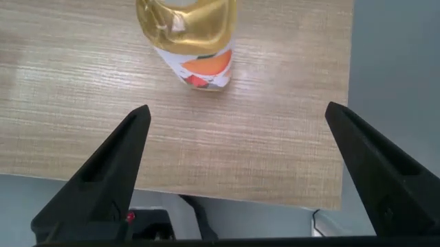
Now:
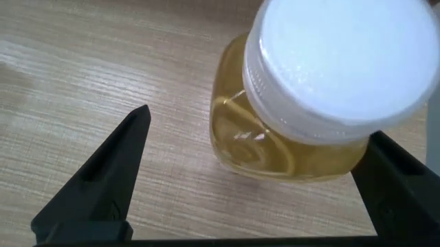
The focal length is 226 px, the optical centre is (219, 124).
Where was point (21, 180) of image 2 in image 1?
[34, 117]
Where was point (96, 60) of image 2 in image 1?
[71, 15]
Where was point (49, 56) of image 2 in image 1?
[32, 18]
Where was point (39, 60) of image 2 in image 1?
[24, 22]
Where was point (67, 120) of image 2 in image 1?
[58, 67]
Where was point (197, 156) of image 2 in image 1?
[163, 80]
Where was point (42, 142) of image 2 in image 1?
[43, 87]
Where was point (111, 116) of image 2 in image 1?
[92, 59]
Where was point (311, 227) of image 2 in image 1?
[255, 120]
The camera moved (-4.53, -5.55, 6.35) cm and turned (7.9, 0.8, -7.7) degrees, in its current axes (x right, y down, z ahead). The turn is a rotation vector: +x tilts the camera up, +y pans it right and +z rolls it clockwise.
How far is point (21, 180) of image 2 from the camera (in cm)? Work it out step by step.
In image 1: (34, 117)
Lens distortion: small
Corrected for the turn = (34, 117) rotated by (-7.9, -0.8, 7.7) degrees = (30, 123)
Parallax in y = 123 - 180 = -57 px
Pixels from centre = 123 - 124 = -1 px
Depth = (focal length · move down - pixels from centre · move ahead) / parallax = (226 · (-5.55) - (-1) · 6.35) / (-57) = (-1254.3 - (-6.35)) / (-57) = -1247.95 / (-57) = 21.9 cm
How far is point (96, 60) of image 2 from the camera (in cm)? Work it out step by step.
In image 1: (71, 15)
Lens distortion: small
Corrected for the turn = (71, 15) rotated by (-7.9, -0.8, 7.7) degrees = (89, 33)
Parallax in y = 33 - 60 = -27 px
Pixels from centre = 33 - 124 = -91 px
Depth = (focal length · move down - pixels from centre · move ahead) / parallax = (226 · (-5.55) - (-91) · 6.35) / (-27) = (-1254.3 - (-577.85)) / (-27) = -676.45 / (-27) = 25.1 cm
